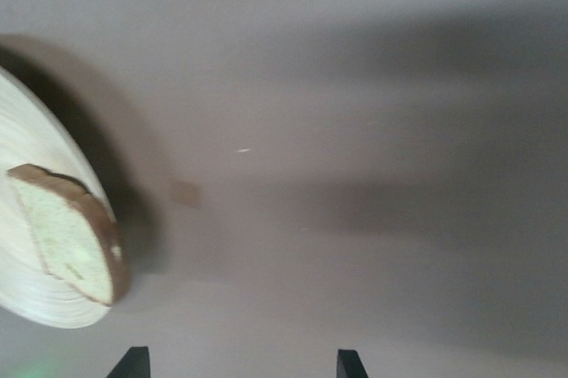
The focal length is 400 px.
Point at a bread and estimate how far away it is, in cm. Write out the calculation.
Location: (74, 229)
Endpoints: (51, 173), (102, 303)
Apparent span = √((102 - 51)² + (303 - 173)²) = 140 px
True span ≈ 12.2 cm
Depth = focal length · true span / apparent span = 400 · 12.2 / 140 = 34.9 cm
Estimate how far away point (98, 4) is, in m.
0.284
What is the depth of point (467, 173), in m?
0.249
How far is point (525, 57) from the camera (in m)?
0.210
